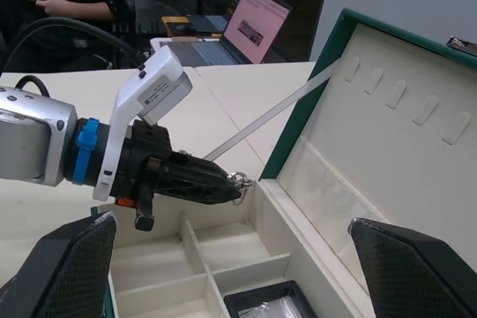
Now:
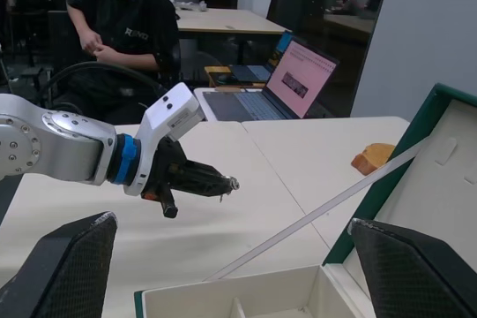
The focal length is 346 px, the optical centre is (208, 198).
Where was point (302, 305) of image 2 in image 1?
[244, 219]
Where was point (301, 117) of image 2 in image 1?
[257, 63]
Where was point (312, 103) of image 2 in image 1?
[267, 51]
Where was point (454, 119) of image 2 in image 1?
[359, 41]
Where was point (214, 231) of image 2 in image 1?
hidden
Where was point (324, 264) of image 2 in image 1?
[260, 180]
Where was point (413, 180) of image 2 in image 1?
[330, 99]
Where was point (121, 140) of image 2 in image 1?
moved
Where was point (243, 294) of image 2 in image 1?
[189, 208]
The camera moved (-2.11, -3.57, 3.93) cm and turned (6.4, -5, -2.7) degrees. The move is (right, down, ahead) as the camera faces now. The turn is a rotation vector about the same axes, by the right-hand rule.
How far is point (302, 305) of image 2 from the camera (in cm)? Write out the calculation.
In image 1: (244, 219)
Lens distortion: small
With the camera's turn undone = (244, 219) rotated by (-6.4, 5, 2.7) degrees = (274, 261)
Shift in y = 261 - 305 = -44 px
Pixels from centre = 261 - 198 = 63 px
Depth = (focal length * move down - pixels from centre * move ahead) / shift = (346 * (-3.57) - 63 * 3.93) / (-44) = (-1235.22 - 247.59) / (-44) = -1482.81 / (-44) = 33.7 cm
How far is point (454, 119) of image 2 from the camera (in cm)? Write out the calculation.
In image 1: (359, 41)
Lens distortion: small
With the camera's turn undone = (359, 41) rotated by (-6.4, 5, 2.7) degrees = (395, 88)
Shift in x = 395 - 454 = -59 px
Pixels from centre = 395 - 208 = 187 px
Depth = (focal length * move right - pixels from centre * move ahead) / shift = (346 * (-2.11) - 187 * 3.93) / (-59) = (-730.06 - 734.91) / (-59) = -1464.97 / (-59) = 24.8 cm
